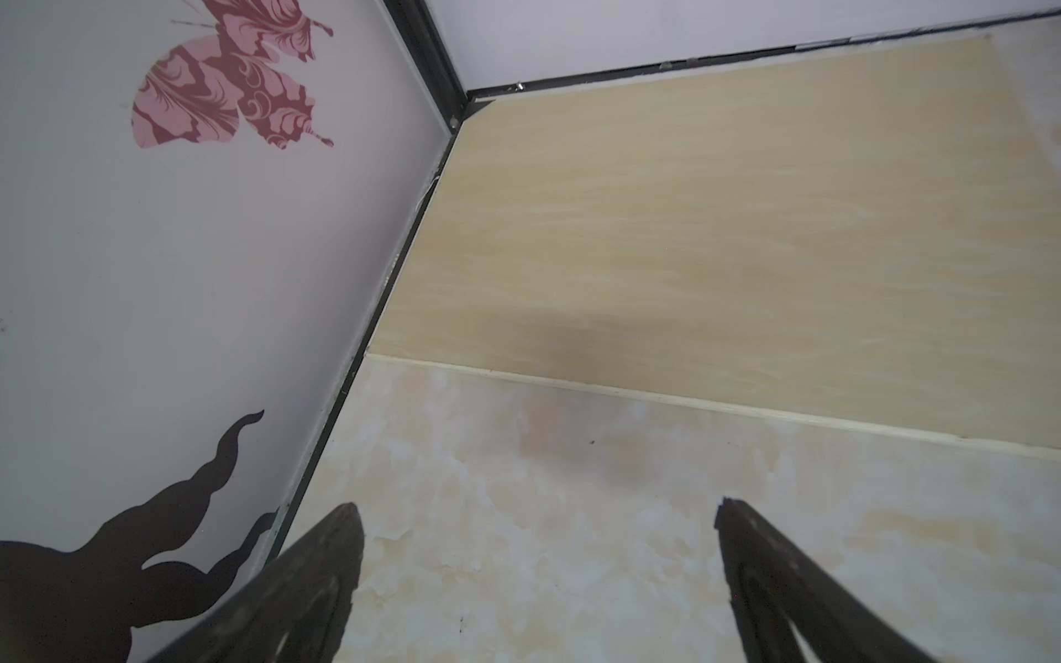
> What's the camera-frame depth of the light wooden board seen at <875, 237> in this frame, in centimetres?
23.8 cm
